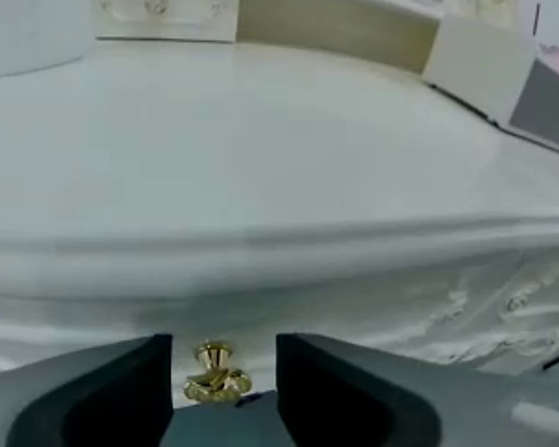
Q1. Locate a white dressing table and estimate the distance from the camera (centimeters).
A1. (190, 149), 9 cm

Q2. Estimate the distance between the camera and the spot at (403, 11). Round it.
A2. Around 29 cm

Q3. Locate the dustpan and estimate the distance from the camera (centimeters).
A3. Not in frame

